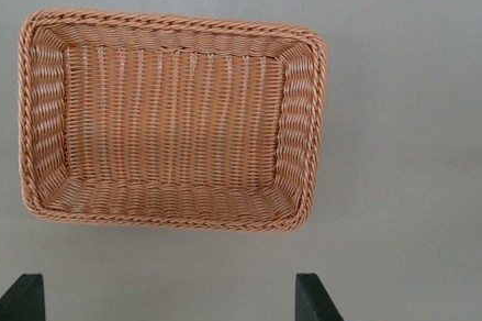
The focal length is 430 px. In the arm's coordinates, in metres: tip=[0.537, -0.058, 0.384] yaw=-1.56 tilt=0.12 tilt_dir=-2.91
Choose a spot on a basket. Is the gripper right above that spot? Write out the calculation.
Basket: at (161, 120)
Spot straight below the gripper: (181, 110)
Gap right in the image ~ -0.024 m
Gap up in the image ~ -0.012 m
Image right, in the arm's axes = (cos(yaw), sin(yaw)) = (cos(-1.56), sin(-1.56)) = (0.011, -1.000)
Image up, in the arm's axes = (-sin(yaw), cos(yaw)) = (1.000, 0.011)
Move = gap right * image right + gap up * image up = -0.024 * (0.011, -1.000) + (-0.012) * (1.000, 0.011) = (-0.012, 0.024) m
Goal = tip + move = (0.537, -0.058) + (-0.012, 0.024) = (0.525, -0.034) m
Distance to move = sqrt((-0.012)**2 + 0.024**2) = 0.027 m
Lined up (within 0.02 m)? 0.027 >= 0.02, so no
